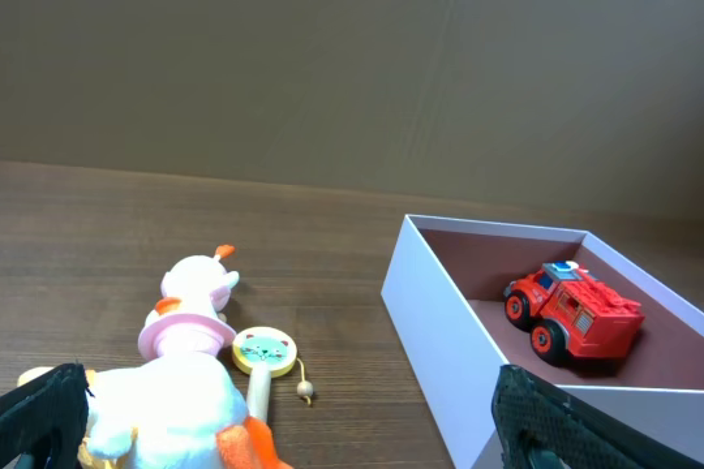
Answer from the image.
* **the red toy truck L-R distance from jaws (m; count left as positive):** -0.233
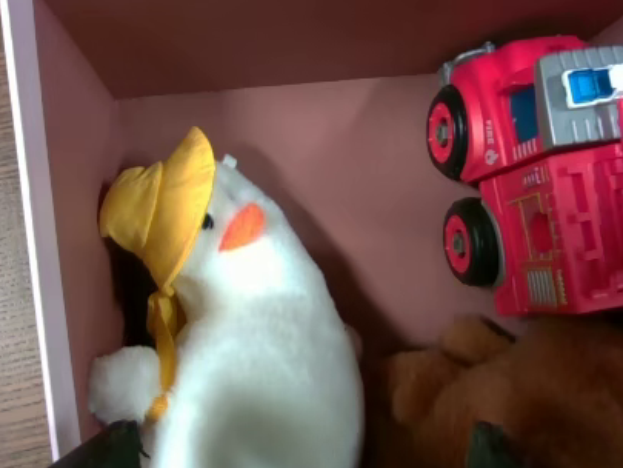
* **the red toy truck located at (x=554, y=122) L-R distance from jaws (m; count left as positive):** -0.071
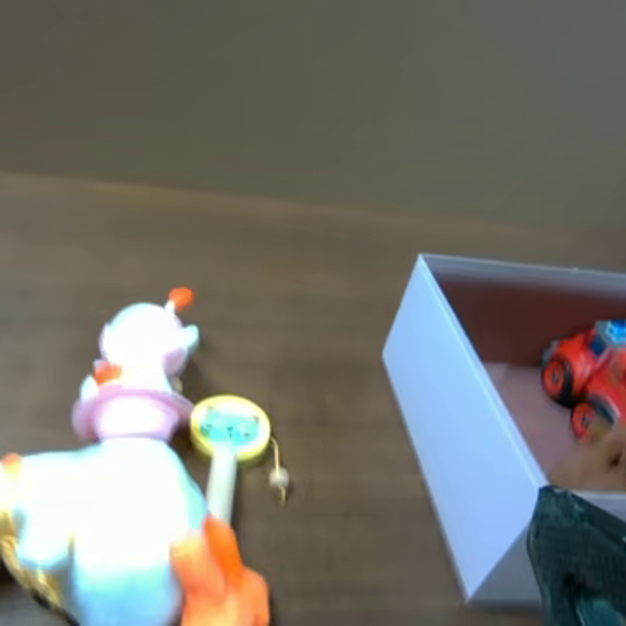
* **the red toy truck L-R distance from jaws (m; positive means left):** -0.234
